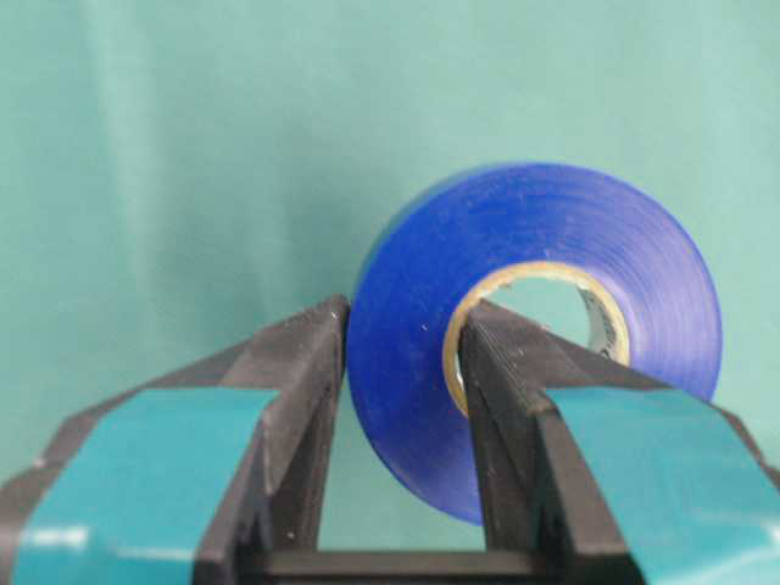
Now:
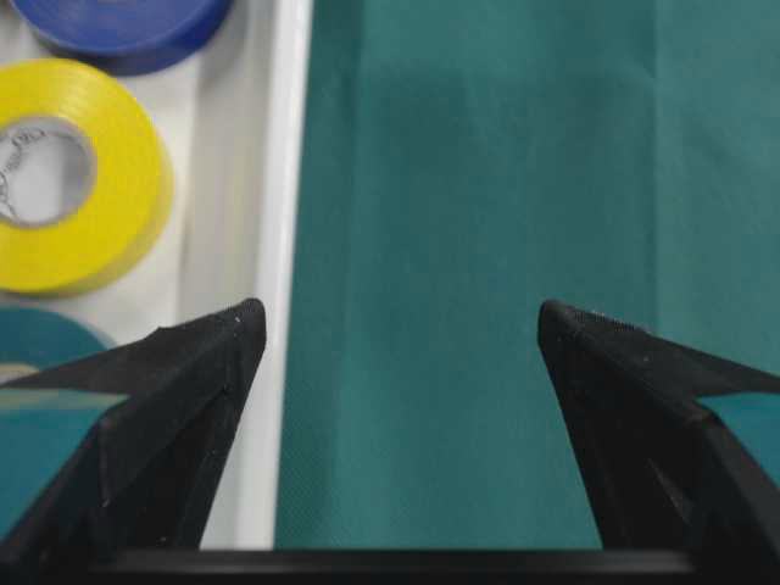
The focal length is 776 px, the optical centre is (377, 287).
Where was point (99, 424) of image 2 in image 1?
on the gripper
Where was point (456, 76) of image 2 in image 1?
out of view
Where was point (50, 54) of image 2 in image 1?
out of view
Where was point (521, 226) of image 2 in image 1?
out of view
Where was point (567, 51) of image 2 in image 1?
out of view
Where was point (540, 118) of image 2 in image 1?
out of view
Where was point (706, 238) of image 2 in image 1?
out of view
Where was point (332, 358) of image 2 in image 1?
out of view
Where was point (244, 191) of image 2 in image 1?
out of view
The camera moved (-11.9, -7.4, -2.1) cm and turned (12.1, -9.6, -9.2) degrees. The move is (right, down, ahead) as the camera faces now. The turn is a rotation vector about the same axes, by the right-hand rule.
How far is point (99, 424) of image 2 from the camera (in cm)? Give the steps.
Match in image 1: it moves with the camera, so can't triangulate
Estimated depth ≈ 9.6 cm
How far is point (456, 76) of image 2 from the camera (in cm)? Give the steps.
Match in image 1: out of view, so can't triangulate
Estimated depth ≈ 27.1 cm
